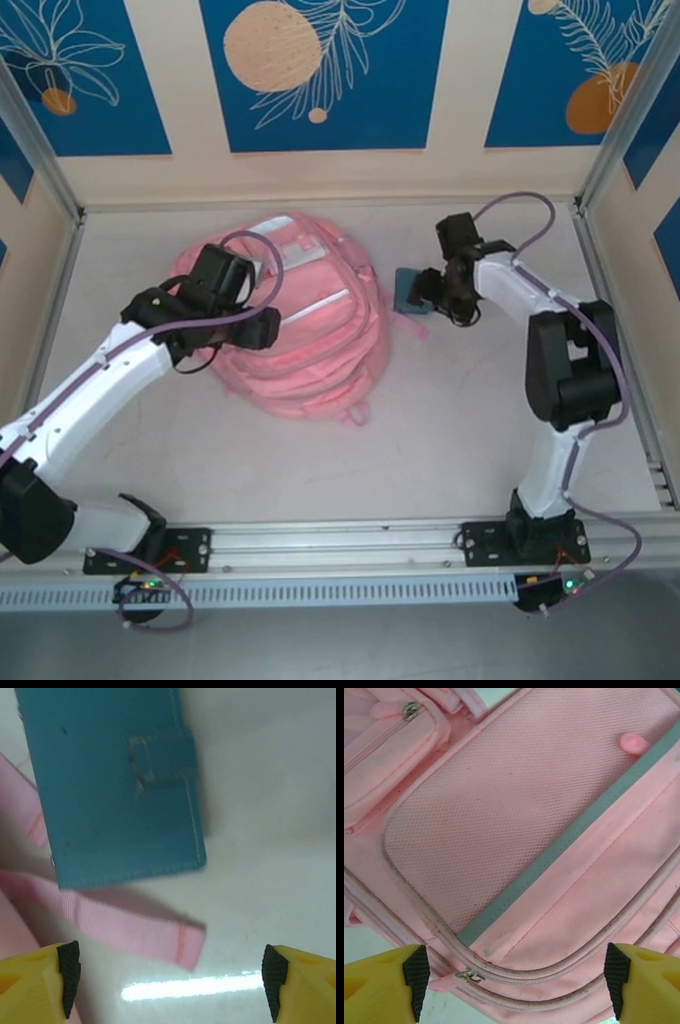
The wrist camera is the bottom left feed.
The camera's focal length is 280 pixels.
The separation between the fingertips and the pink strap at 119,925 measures 74 mm.
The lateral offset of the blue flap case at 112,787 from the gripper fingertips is 28 mm left.
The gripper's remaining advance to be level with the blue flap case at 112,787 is 64 mm.
